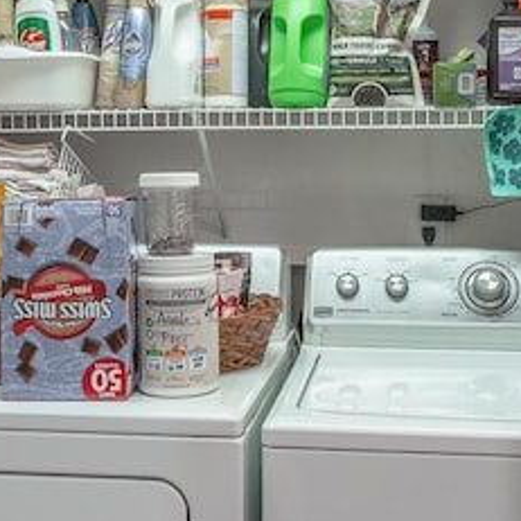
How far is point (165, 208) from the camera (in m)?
1.949
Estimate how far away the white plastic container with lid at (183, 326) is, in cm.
177.5
